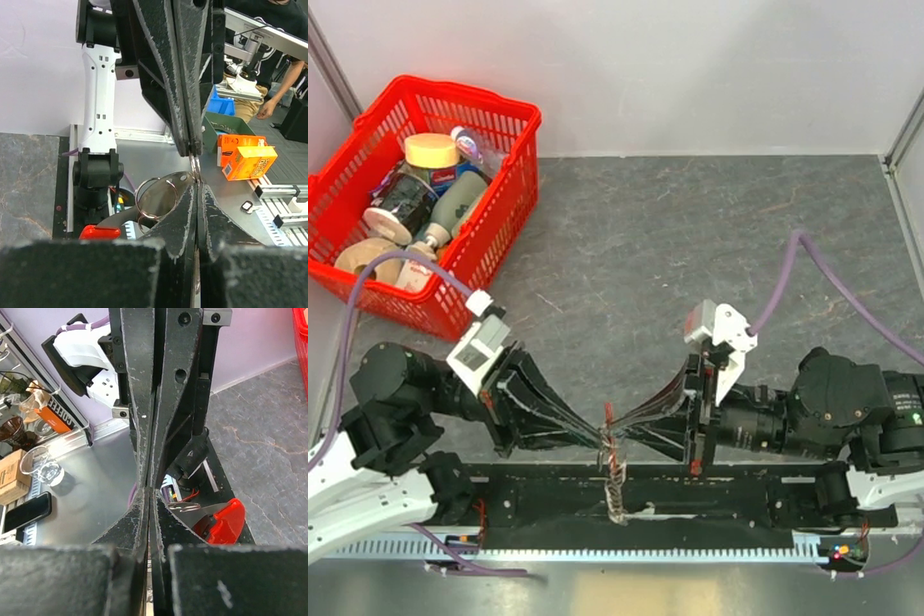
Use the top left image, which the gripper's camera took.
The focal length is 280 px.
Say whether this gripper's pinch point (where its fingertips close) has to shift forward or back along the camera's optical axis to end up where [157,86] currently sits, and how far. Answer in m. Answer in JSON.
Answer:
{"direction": "forward", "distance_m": 0.043}

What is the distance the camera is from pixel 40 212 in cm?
59.3

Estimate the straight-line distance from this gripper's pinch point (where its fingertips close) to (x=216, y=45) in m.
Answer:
0.10

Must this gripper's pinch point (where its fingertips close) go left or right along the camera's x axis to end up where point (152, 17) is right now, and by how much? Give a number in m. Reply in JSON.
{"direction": "left", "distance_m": 0.024}

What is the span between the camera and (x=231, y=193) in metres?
0.76

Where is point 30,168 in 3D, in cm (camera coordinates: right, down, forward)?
(-27.5, 3.4, 68.3)

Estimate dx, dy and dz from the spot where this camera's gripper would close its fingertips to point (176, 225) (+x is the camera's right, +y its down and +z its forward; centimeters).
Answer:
(-1.7, 0.4, -5.9)

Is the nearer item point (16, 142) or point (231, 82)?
point (16, 142)

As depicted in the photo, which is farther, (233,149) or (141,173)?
(233,149)

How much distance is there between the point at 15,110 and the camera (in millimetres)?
784

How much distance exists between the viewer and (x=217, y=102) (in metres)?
1.00

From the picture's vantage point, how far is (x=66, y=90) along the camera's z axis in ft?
2.56

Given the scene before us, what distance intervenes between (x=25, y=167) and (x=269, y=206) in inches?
24.70

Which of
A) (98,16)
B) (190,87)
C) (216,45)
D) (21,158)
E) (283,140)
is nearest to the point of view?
(190,87)

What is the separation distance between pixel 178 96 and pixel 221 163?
2.339 ft

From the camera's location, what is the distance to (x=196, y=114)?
142mm

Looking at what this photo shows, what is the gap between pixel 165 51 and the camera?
146mm

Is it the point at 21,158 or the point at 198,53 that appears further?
the point at 21,158

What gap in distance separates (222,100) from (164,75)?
902 millimetres

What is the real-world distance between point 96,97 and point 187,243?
47.6 centimetres

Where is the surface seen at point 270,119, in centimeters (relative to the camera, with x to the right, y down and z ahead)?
(148.4, -44.1, 335.2)

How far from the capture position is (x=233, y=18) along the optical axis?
2.706ft

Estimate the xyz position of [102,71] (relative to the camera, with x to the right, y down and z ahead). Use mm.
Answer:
(-89, -147, 516)

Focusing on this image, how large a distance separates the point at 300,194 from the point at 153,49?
0.81 metres

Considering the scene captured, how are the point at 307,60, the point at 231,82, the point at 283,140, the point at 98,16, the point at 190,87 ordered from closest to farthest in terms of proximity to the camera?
the point at 190,87 < the point at 98,16 < the point at 307,60 < the point at 231,82 < the point at 283,140

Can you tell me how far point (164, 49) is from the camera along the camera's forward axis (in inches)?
5.77

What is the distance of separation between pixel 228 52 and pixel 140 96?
1.063 ft
